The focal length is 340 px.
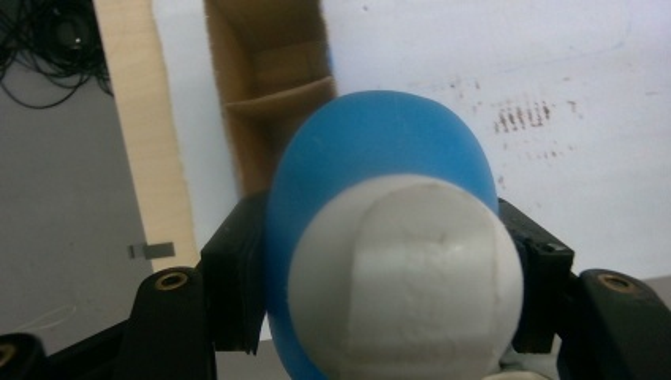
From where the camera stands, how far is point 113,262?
1.184m

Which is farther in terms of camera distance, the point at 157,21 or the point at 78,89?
the point at 78,89

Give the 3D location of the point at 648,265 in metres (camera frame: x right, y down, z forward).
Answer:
(0.407, 0.097, 0.444)

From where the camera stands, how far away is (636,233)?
0.442 m

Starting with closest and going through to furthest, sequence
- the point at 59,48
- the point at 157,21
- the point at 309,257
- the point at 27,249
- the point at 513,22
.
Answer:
the point at 309,257 < the point at 513,22 < the point at 157,21 < the point at 59,48 < the point at 27,249

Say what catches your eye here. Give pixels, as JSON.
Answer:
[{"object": "white cap", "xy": [380, 190]}]

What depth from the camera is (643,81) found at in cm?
42.8

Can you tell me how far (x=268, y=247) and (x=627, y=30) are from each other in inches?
21.84

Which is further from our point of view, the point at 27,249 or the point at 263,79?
the point at 27,249

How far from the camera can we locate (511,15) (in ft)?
1.419

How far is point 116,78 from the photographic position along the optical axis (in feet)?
1.581

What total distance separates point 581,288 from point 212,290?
0.249 feet

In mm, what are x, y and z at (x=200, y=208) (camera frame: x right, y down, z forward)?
(-189, 25, 477)

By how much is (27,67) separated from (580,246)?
1.609m

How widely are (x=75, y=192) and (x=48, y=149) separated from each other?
0.568 feet

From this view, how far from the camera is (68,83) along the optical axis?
1147 mm

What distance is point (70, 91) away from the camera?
115.0 centimetres

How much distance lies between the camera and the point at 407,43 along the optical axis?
44.0 cm
